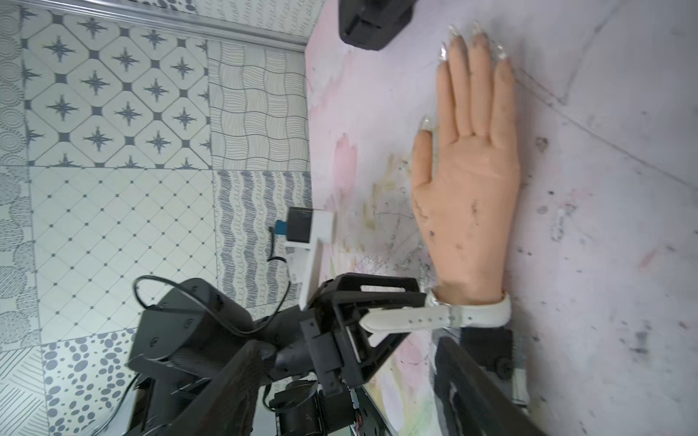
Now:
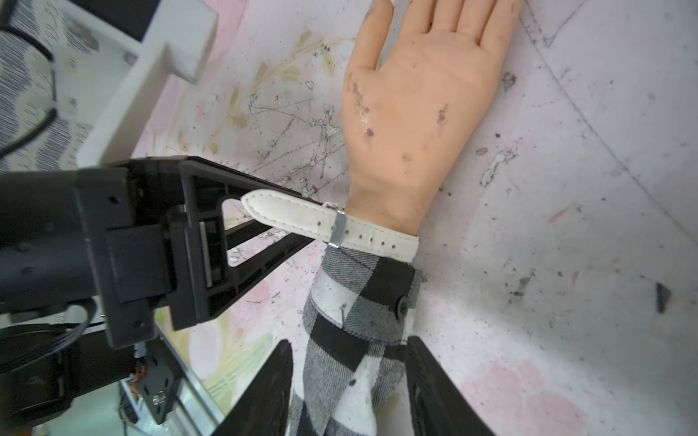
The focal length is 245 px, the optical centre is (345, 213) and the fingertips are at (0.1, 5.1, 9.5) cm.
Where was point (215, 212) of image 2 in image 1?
[353, 319]
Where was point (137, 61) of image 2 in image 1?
[310, 251]
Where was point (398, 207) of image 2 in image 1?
[466, 284]
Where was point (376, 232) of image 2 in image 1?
[451, 311]
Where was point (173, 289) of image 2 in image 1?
[343, 365]
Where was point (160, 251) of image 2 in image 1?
[333, 345]
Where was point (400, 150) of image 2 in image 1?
[454, 242]
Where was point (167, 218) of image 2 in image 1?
[333, 326]
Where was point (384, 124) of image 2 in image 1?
[439, 225]
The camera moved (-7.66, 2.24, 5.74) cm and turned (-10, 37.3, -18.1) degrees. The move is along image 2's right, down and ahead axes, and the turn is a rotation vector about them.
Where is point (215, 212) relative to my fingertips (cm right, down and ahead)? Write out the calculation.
In image 1: (353, 319)
Lens distortion: small
Corrected for the turn = (353, 319) rotated by (10, -37.3, 18.1) degrees = (141, 259)
Parallax in x = 141 - 215 = -74 px
Pixels from centre = 141 - 345 = -204 px
Depth = (focal length · move right - pixels from centre · move ahead) / parallax = (245 · (-7.66) - (-204) · 5.74) / (-74) = (-1876.7 - (-1170.96)) / (-74) = -705.74 / (-74) = 9.5 cm
Right of the camera = (x - centre x) · depth / focal length = (215 - 345) · 9.5 / 245 = -5.0 cm
Down from the camera = (y - centre y) · depth / focal length = (212 - 213) · 9.5 / 245 = 0.0 cm
Offset = (right, down, depth) - fingertips = (-5.0, 0.0, 9.5) - (0.1, 5.1, 9.5) = (-5.1, -5.1, 0.0) cm
Between the fingers? no
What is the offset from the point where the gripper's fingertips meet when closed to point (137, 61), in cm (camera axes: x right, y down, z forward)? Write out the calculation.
In image 1: (310, 251)
Lens distortion: small, but non-square pixels can throw off triangulation
Depth ≈ 10.2 cm
Right of the camera ≈ -8.7 cm
Down from the camera ≈ -5.9 cm
Offset = (right, down, depth) - fingertips = (-8.7, -5.9, 10.2) - (0.1, 5.1, 9.5) = (-8.8, -11.0, 0.7) cm
Between the fingers? no
